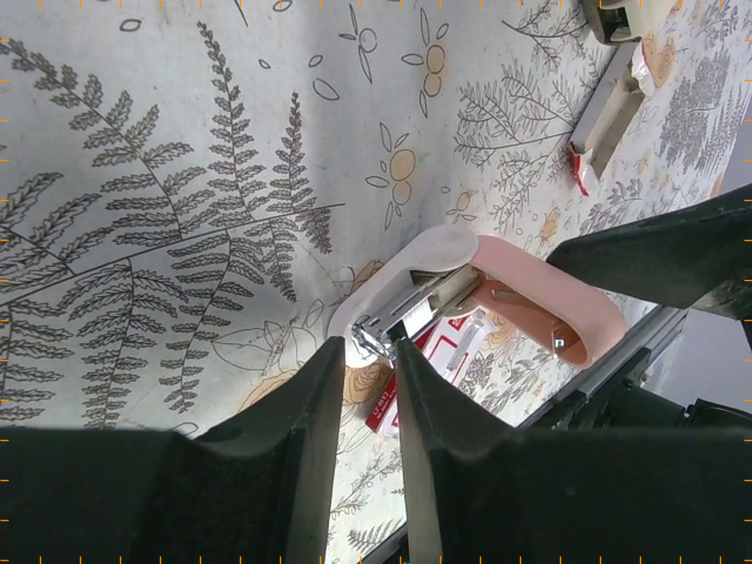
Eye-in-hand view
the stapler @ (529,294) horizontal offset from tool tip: Right: 5.1 cm
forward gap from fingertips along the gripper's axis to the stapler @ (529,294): 0.9 cm
